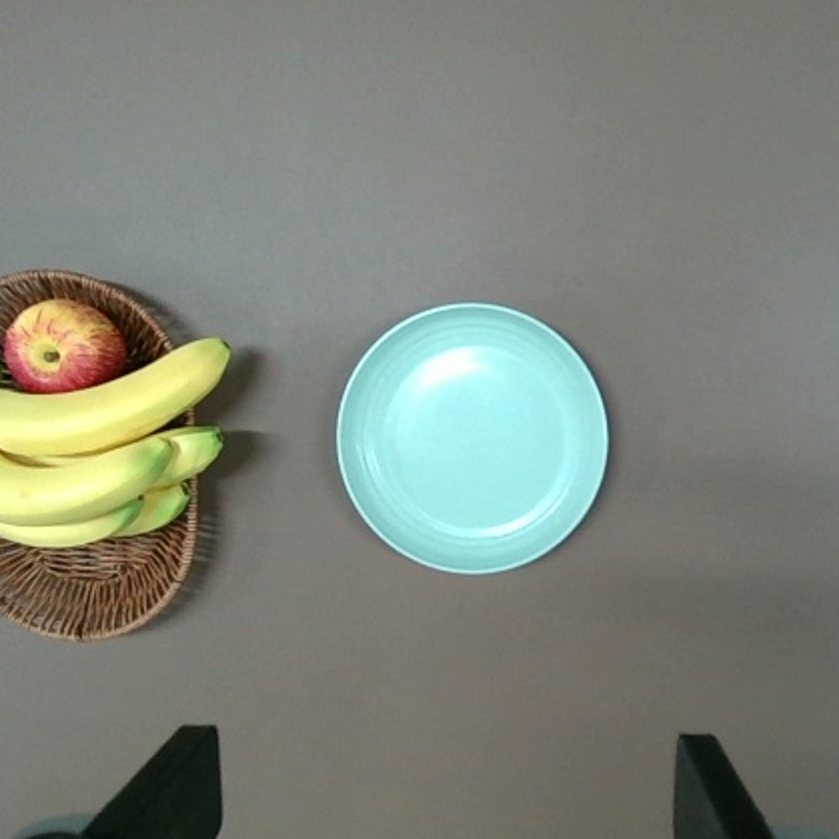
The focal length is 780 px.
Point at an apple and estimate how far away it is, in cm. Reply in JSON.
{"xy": [61, 345], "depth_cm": 52.5}
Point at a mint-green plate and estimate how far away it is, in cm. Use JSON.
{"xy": [471, 439], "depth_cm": 58.9}
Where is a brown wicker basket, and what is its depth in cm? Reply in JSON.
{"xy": [101, 589], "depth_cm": 61.7}
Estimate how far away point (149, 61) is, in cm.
56.1
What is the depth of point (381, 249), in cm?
57.4
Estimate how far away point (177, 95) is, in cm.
56.4
